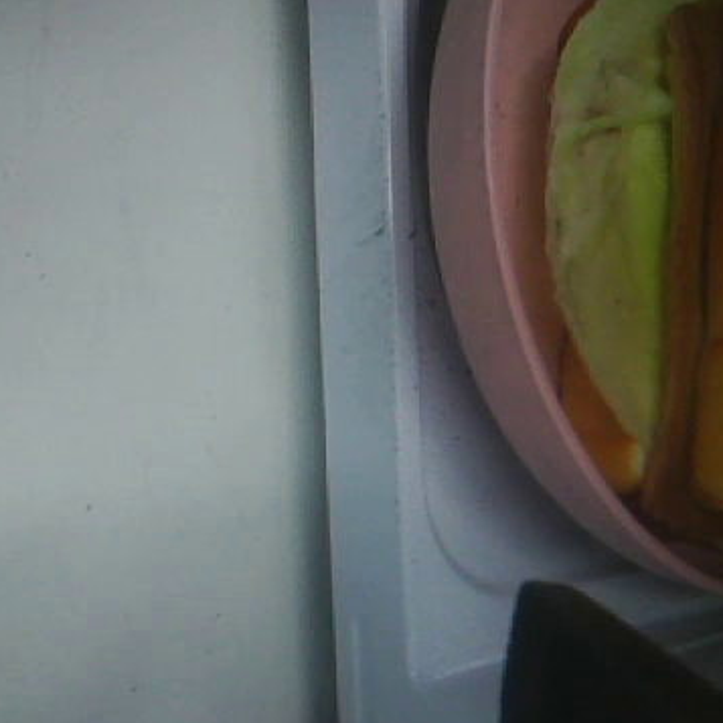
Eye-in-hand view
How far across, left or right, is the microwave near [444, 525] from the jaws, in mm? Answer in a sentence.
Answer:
The horizontal offset in the image from the tool tip to the microwave near [444, 525] is 58 millimetres to the right.
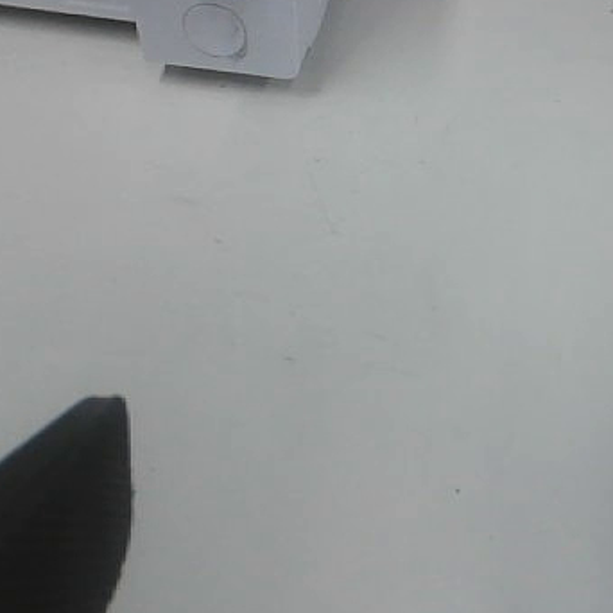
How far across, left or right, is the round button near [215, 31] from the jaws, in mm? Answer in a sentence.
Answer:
The horizontal offset in the image from the tool tip to the round button near [215, 31] is 88 millimetres to the left.
